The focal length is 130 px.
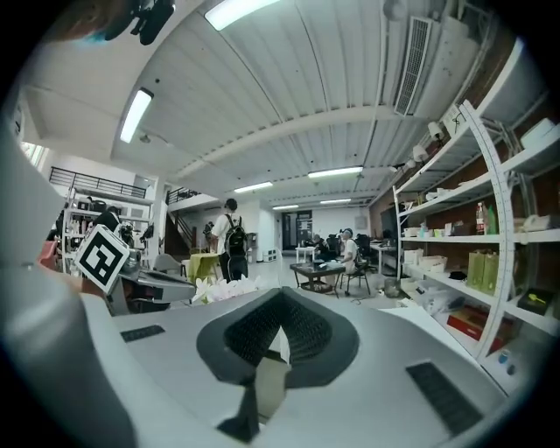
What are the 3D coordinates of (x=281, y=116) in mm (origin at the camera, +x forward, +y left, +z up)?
(1718, -13, 1648)

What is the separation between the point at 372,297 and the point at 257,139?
3.368 metres

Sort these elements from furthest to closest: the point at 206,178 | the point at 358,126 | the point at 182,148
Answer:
the point at 206,178 > the point at 182,148 > the point at 358,126

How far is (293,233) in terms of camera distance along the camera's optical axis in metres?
5.078

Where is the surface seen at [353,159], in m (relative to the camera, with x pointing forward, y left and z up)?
(2.797, -1.781, 1.556)

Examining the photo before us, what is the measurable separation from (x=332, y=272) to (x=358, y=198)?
4157mm

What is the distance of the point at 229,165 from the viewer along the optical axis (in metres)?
3.076

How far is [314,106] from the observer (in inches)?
59.17

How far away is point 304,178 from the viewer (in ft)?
12.560

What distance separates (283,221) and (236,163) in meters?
2.891

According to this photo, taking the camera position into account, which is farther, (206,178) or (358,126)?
(206,178)

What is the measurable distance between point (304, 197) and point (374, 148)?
10.357 feet

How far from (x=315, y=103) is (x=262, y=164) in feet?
6.329

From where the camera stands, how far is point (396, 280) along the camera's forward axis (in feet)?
6.058

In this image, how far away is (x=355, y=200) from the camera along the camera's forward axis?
4.732 meters

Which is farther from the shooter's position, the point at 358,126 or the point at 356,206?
the point at 356,206

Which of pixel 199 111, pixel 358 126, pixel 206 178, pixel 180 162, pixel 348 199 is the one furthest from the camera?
pixel 348 199

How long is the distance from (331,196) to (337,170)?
2.435m

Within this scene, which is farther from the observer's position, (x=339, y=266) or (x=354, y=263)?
(x=354, y=263)

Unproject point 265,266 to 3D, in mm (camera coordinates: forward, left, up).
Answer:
(4652, 539, -1546)

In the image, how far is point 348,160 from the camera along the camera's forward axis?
2.848 metres

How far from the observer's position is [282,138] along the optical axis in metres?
2.232

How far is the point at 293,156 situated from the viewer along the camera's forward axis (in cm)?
279.4
